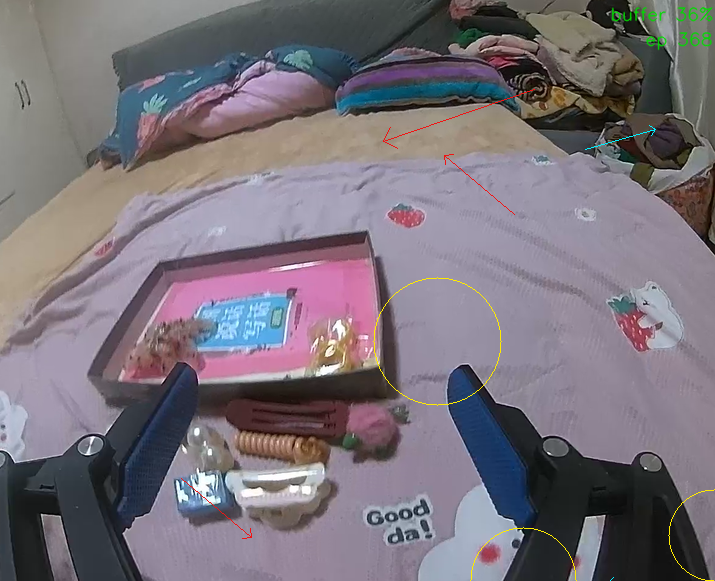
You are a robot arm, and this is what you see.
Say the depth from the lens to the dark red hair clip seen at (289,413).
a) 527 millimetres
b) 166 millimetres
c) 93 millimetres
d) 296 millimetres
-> d)
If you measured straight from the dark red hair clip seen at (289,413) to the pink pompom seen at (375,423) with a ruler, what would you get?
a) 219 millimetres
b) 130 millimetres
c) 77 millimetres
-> c)
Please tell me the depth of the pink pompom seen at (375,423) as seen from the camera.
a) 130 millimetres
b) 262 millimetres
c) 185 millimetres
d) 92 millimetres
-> b)
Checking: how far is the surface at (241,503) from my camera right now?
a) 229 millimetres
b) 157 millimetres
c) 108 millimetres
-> a)
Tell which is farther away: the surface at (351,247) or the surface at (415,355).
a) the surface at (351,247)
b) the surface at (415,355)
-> a)
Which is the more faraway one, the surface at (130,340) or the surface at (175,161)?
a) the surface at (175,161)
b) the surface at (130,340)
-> a)
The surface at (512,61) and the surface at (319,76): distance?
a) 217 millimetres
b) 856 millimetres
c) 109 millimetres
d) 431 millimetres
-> b)
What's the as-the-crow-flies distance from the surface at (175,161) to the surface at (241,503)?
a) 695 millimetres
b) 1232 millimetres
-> b)
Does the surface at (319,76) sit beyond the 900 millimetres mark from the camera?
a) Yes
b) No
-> a)
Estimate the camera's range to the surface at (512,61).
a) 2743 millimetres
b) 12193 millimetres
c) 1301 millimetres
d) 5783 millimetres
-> c)
